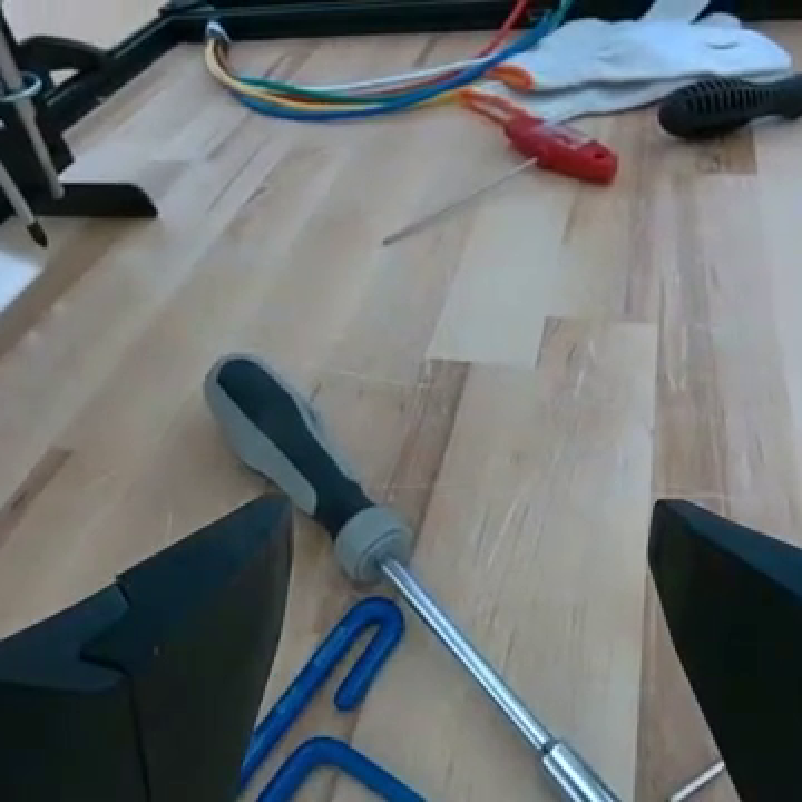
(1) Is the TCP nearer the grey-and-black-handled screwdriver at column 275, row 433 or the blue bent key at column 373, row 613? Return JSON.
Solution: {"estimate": "blue bent key"}
